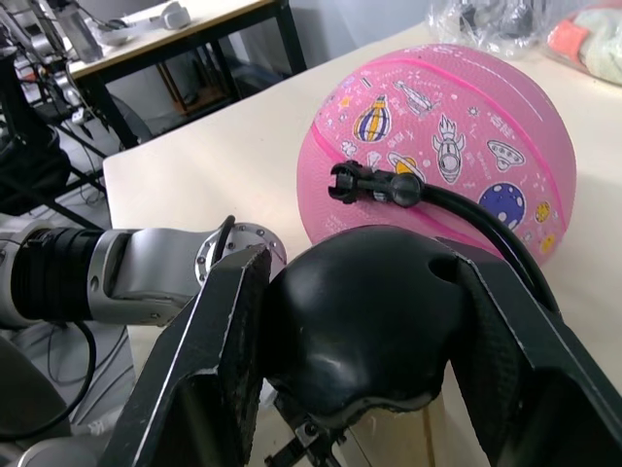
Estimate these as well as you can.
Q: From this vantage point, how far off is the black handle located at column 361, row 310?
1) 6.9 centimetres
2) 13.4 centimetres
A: 1
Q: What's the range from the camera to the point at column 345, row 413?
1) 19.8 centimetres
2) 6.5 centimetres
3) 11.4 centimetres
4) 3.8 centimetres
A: 2
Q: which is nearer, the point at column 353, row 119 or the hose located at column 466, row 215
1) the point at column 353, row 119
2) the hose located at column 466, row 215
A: 2
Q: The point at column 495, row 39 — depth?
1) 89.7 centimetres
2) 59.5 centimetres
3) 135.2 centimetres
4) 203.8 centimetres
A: 2
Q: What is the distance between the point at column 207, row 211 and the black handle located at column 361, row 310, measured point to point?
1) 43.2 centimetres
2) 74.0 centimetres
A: 1
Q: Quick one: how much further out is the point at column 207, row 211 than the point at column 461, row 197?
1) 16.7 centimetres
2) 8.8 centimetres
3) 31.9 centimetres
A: 3
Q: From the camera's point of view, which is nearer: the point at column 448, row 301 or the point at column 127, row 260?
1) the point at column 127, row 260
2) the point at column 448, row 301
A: 2
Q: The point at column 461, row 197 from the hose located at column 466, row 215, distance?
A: 0.8 centimetres
